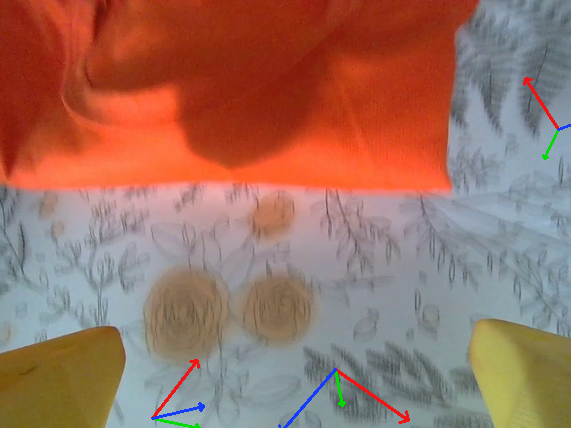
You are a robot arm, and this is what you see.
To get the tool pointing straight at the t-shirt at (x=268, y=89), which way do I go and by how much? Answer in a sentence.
Before approaching the t-shirt at (x=268, y=89), the arm must first move 0 inches left and 2 inches up.
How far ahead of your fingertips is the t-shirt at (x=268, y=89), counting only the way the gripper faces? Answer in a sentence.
To be level with the t-shirt at (x=268, y=89), the gripper must still advance 2 inches.
